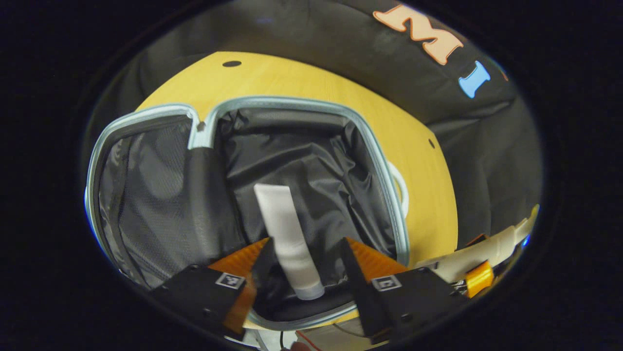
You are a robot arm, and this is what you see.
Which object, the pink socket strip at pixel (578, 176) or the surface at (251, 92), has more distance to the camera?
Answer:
not visible
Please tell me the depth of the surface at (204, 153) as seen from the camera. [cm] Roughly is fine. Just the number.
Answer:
12
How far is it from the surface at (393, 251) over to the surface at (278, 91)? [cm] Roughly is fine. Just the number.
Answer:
38
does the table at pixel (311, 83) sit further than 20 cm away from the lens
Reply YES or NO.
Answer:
YES
